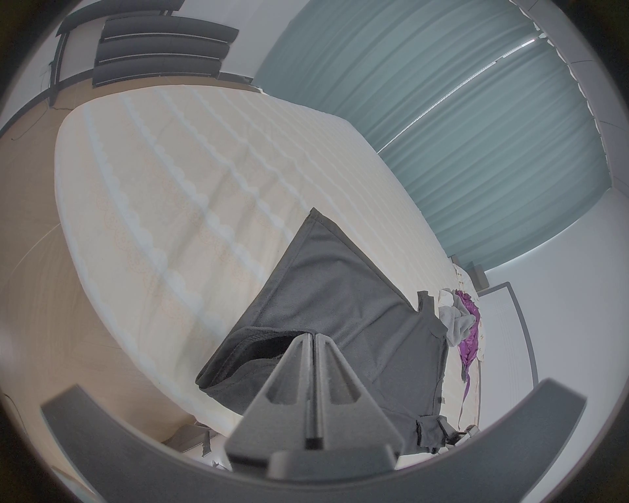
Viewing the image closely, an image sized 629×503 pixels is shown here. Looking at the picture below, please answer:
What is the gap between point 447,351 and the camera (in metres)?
0.41

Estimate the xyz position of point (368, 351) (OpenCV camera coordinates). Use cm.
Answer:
(8.5, 15.6, 23.5)

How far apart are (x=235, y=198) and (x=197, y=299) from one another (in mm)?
141

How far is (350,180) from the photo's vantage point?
19.76 inches

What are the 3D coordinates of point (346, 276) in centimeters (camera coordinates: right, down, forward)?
(5.6, 4.1, 28.4)

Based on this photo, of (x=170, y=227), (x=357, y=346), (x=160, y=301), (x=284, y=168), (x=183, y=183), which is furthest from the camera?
(x=284, y=168)

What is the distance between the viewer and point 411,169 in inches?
52.57

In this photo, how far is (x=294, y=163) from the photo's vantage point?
0.35 metres

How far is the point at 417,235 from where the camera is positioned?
76.0 centimetres

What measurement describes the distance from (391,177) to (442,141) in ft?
2.46

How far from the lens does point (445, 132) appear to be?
40.44 inches

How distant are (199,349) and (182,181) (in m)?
0.20

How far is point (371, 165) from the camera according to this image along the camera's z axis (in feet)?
2.62

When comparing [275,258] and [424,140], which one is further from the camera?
[424,140]

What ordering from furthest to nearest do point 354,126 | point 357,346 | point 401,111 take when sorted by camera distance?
point 354,126 → point 401,111 → point 357,346

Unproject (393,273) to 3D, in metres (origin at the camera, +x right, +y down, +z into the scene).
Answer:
(0.206, 0.057, 0.413)

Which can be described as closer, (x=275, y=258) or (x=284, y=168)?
(x=275, y=258)

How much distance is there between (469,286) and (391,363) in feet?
4.58

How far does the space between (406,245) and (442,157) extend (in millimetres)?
1272

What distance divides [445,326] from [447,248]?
1.53 metres

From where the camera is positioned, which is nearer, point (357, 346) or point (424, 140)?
point (357, 346)

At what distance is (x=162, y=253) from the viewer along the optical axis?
0.13 m

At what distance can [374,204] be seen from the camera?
537 mm
